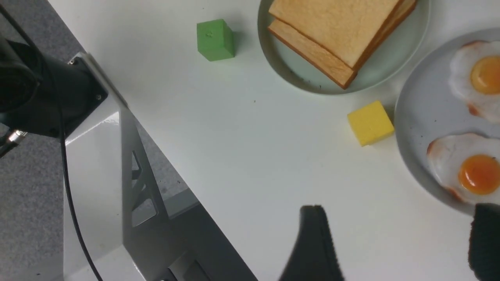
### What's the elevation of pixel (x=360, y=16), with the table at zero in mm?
44 millimetres.

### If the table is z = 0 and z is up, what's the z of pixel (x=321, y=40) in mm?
37 millimetres.

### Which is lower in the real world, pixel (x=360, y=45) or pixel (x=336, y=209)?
Pixel (x=336, y=209).

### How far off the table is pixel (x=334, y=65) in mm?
18 millimetres.

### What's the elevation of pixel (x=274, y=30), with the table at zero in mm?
20 millimetres.

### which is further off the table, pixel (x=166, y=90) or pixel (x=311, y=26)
Pixel (x=311, y=26).

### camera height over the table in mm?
401 millimetres.

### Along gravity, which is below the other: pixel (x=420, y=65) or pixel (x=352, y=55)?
Pixel (x=420, y=65).

